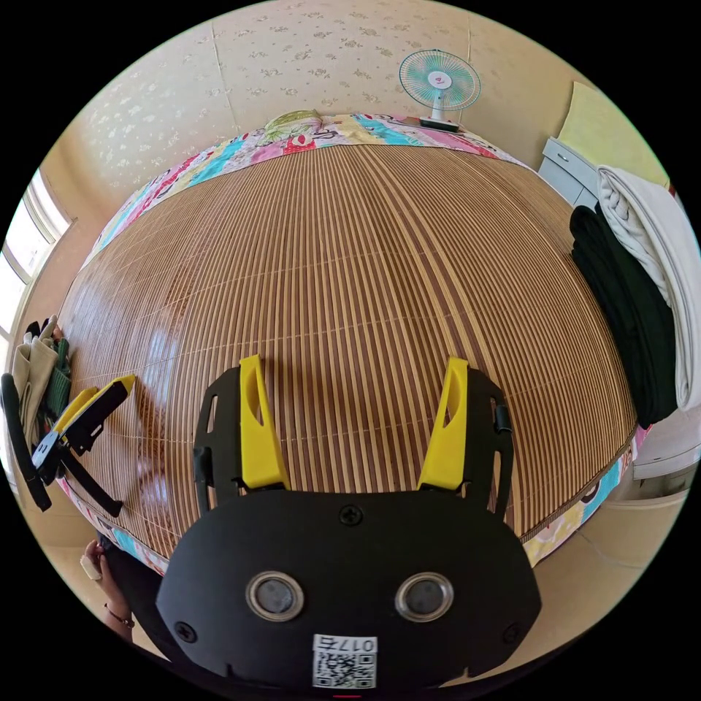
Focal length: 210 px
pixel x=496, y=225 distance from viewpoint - 0.27 m.
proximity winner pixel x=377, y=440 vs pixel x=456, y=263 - Pixel x=377, y=440.
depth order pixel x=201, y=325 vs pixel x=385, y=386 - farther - Pixel x=201, y=325.
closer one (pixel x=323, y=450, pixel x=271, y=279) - Pixel x=323, y=450.
